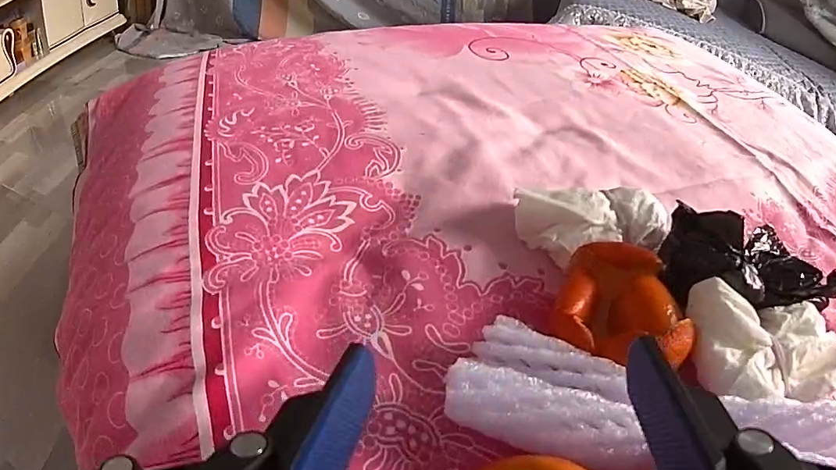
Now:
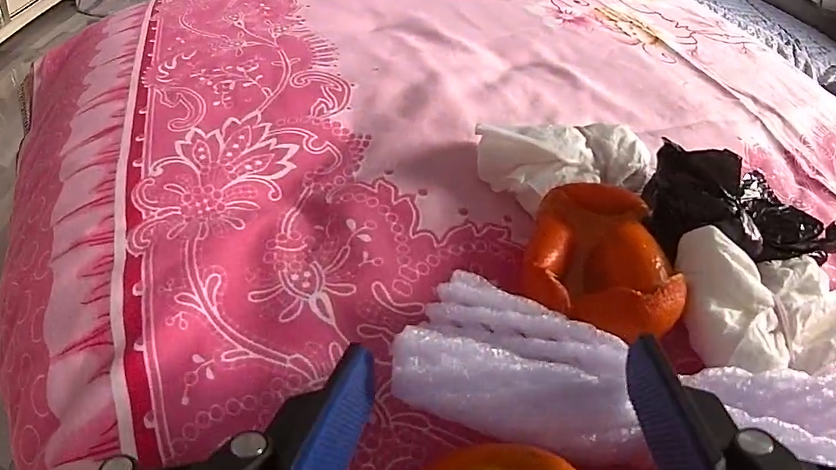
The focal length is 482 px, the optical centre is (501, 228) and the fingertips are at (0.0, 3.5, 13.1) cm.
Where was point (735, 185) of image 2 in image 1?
[740, 241]
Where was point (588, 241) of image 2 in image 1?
[610, 292]
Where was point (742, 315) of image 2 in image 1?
[742, 354]
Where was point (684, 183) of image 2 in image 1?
[694, 241]
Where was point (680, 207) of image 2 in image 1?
[690, 262]
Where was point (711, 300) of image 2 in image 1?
[715, 341]
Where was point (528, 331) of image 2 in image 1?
[558, 365]
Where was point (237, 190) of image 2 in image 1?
[303, 241]
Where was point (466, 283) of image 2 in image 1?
[507, 326]
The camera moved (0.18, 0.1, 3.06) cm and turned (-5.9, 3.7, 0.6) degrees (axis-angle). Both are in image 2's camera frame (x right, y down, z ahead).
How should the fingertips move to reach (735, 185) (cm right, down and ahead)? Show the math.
Same point in image 1: (740, 241)
Lens distortion: too large to triangulate
Depth by eye ~ 17.7 cm
Right of the camera ~ 9.4 cm
Down from the camera ~ -1.7 cm
Offset = (right, down, depth) - fingertips = (9.4, -1.7, 17.7) - (0.0, 3.5, 13.1) = (9.4, -5.2, 4.6) cm
Would closing now pinch that exact spot? no
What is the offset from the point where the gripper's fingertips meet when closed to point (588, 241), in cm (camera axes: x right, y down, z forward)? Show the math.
Same point in image 1: (610, 292)
Lens distortion: too large to triangulate
Depth by eye ~ 17.3 cm
Right of the camera = (x - centre x) * depth / focal length = (588 - 501) * 17.3 / 482 = 3.1 cm
Down from the camera = (y - centre y) * depth / focal length = (241 - 228) * 17.3 / 482 = 0.5 cm
Offset = (right, down, depth) - fingertips = (3.1, 0.5, 17.3) - (0.0, 3.5, 13.1) = (3.1, -3.0, 4.2) cm
Would closing now pinch that exact spot? no
